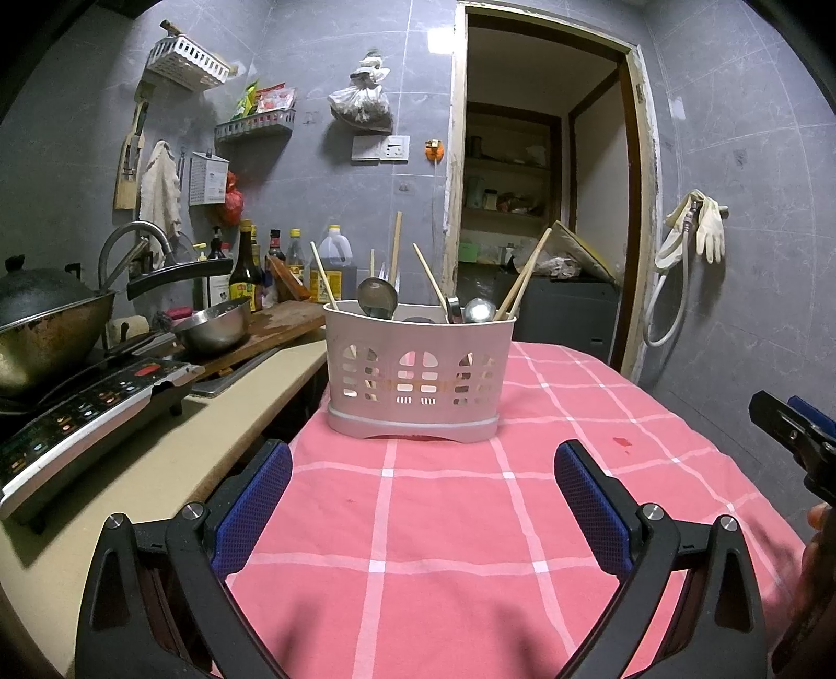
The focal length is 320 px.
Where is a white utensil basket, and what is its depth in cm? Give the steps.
Pixel: (402, 378)
Opposite edges: (328, 367), (502, 378)
Size in the image = √((502 − 328)² + (378 − 367)²) = 174 px
Real size ≈ 17.6 cm
Depth = focal length × real size ÷ size in the image = 320 × 17.6 ÷ 174 = 32.4 cm
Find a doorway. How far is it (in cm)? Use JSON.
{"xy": [553, 123], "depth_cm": 176.5}
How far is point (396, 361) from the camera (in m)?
0.292
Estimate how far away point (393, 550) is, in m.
0.181
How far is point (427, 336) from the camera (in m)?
0.281
